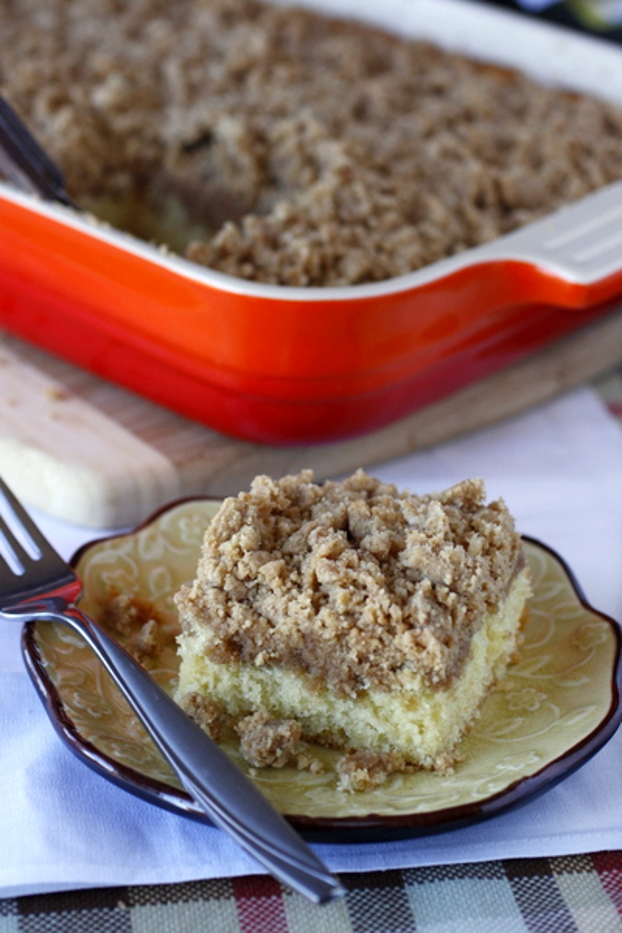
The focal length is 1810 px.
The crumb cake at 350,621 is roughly eight centimetres across.
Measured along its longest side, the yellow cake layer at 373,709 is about eight centimetres.
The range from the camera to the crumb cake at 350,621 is forty-three centimetres.
